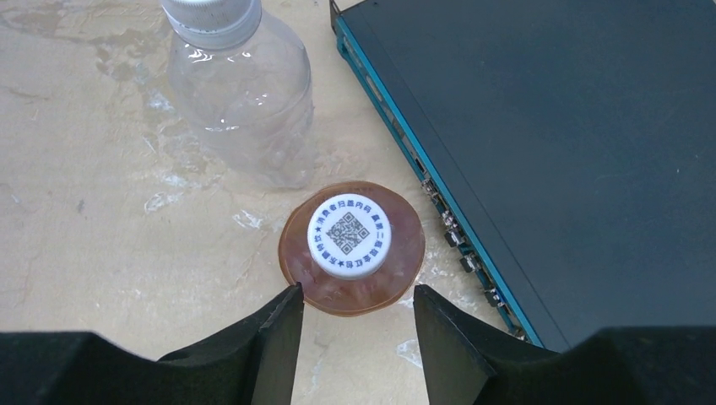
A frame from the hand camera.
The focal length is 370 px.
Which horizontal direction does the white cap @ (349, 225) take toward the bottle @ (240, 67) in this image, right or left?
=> left
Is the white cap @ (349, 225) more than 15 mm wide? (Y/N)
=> Y
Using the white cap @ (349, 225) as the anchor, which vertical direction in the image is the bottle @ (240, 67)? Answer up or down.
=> up
